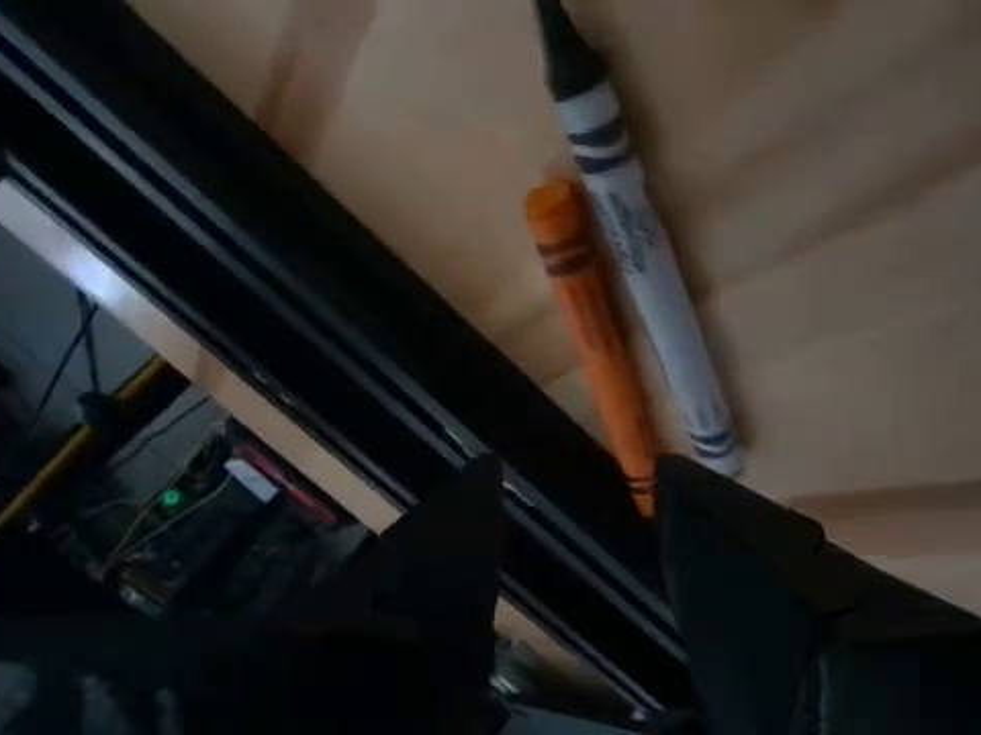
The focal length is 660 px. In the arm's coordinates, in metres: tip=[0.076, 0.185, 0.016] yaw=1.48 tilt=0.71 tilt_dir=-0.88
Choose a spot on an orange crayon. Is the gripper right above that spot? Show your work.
Orange crayon: pixel (587, 335)
Where the gripper would land: (657, 387)
Error right in the image ~ -0.015 m
Error up in the image ~ 0.009 m
Image right, in the arm's axes = (cos(yaw), sin(yaw)) = (cos(1.48), sin(1.48)) = (0.091, 0.996)
Image up, in the arm's axes = (-sin(yaw), cos(yaw)) = (-0.996, 0.091)
Move = error right * image right + error up * image up = -0.015 * (0.091, 0.996) + 0.009 * (-0.996, 0.091) = (-0.010, -0.014) m
Target = tip + move = (0.076, 0.185) + (-0.010, -0.014) = (0.066, 0.171) m
Distance to move = sqrt((-0.010)**2 + (-0.014)**2) = 0.017 m
Lined up (within 0.02 m)? 0.017 < 0.02, so yes
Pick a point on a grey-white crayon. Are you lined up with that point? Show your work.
Grey-white crayon: pixel (634, 258)
Where the gripper would land: (657, 387)
Error right in the image ~ -0.008 m
Error up in the image ~ 0.028 m
Image right, in the arm's axes = (cos(yaw), sin(yaw)) = (cos(1.48), sin(1.48)) = (0.091, 0.996)
Image up, in the arm's axes = (-sin(yaw), cos(yaw)) = (-0.996, 0.091)
Move = error right * image right + error up * image up = -0.008 * (0.091, 0.996) + 0.028 * (-0.996, 0.091) = (-0.029, -0.005) m
Target = tip + move = (0.076, 0.185) + (-0.029, -0.005) = (0.047, 0.180) m
Distance to move = sqrt((-0.029)**2 + (-0.005)**2) = 0.029 m
Lined up (within 0.02 m)? 0.029 >= 0.02, so no
